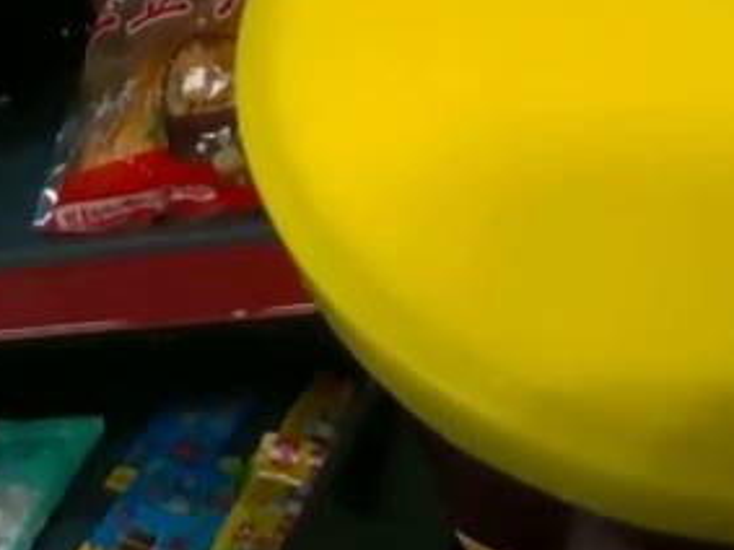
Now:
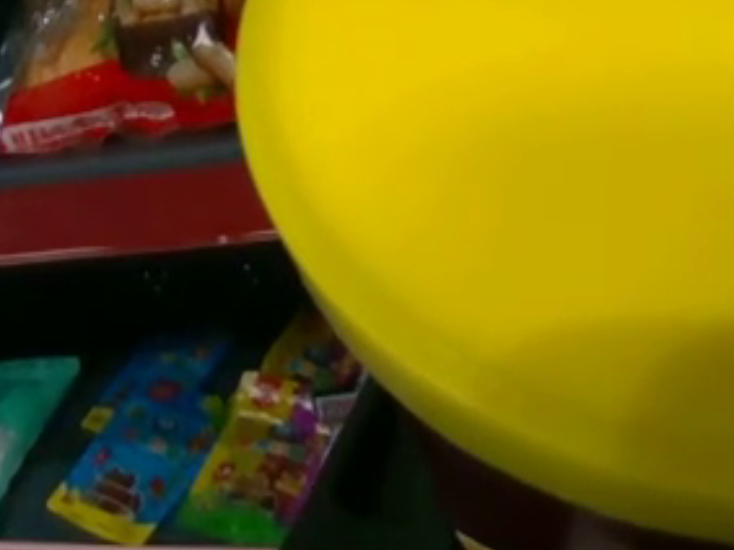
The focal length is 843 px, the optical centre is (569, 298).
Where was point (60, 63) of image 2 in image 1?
[114, 149]
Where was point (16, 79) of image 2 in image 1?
[71, 162]
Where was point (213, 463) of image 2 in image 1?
[233, 523]
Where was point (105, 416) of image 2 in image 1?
[128, 476]
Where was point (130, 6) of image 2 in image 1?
[180, 97]
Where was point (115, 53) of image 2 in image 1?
[165, 140]
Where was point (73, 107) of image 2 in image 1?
[124, 189]
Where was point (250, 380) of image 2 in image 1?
[269, 441]
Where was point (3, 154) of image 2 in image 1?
[56, 232]
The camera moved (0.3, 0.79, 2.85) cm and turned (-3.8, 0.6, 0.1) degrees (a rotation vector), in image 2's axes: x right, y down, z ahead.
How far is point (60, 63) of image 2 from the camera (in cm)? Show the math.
In image 1: (114, 149)
Lens distortion: small
Corrected for the turn = (114, 149) rotated by (3.8, -0.6, -0.1) degrees = (96, 90)
Parallax in x = 96 − 60 = 36 px
Pixels from centre = 96 − 569 = -473 px
Depth = (focal length × move right − pixels from centre × move ahead) / parallax = (843 × 0.3 − (-473) × 2.85) / 36 = (252.9 − (-1348.05)) / 36 = 1600.95 / 36 = 44.5 cm
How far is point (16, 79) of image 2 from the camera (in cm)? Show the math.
In image 1: (71, 162)
Lens distortion: too large to triangulate
Depth by eye ≈ 45.1 cm
